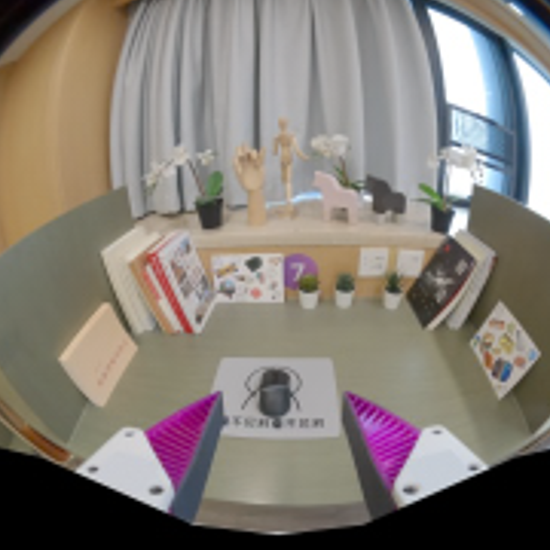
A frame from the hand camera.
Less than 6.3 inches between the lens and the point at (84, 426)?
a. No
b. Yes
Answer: a. No
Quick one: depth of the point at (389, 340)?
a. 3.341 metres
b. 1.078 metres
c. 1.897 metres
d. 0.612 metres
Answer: d. 0.612 metres
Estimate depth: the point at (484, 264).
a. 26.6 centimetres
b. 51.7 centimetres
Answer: b. 51.7 centimetres
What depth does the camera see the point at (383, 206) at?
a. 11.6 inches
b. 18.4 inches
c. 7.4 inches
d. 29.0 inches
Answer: d. 29.0 inches
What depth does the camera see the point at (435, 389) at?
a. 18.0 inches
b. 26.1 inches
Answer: a. 18.0 inches
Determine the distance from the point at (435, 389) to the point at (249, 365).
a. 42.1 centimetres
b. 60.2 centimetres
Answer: a. 42.1 centimetres
